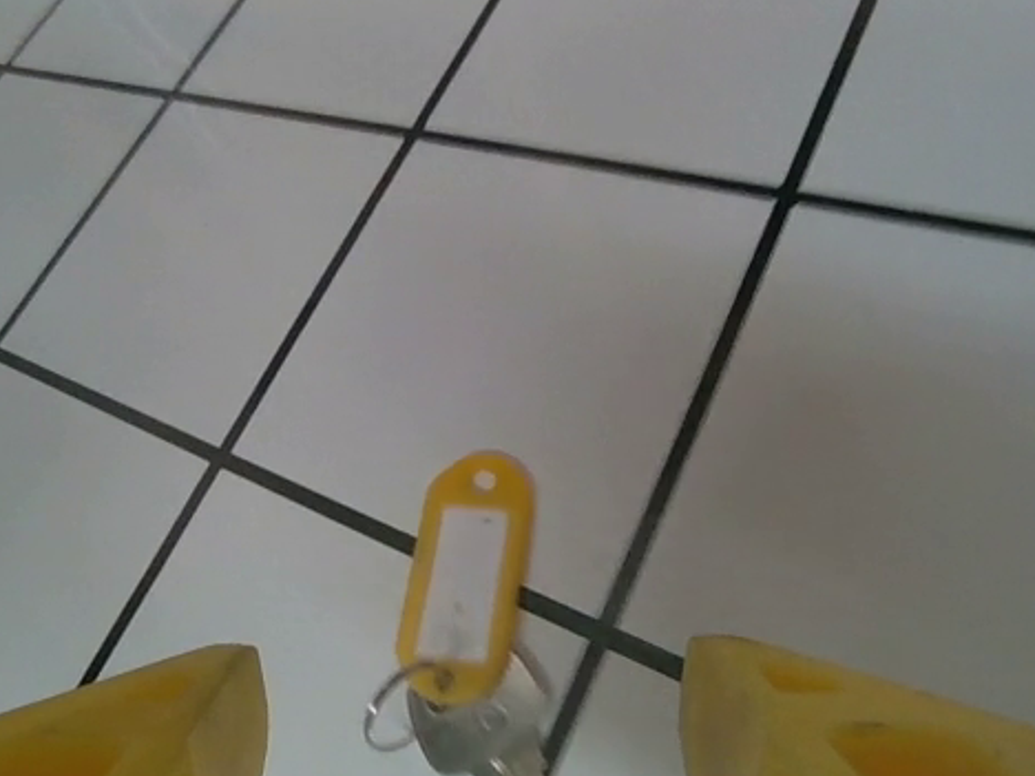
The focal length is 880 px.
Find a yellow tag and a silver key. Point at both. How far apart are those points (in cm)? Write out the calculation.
Yellow tag: pixel (476, 525), depth ≈ 17.5 cm
Silver key: pixel (489, 739), depth ≈ 15.5 cm
Gap in the image plane ≈ 3.5 cm
Depth gap = 17.5 - 15.5 = 2.0 cm
Straight-line distance = sqrt(gap in the image plane^2 + depth gap^2) = sqrt(3.5^2 + 2.0^2) = 4.0 cm
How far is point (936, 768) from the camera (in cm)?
6.9
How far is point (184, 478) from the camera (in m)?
0.209
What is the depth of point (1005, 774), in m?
0.063
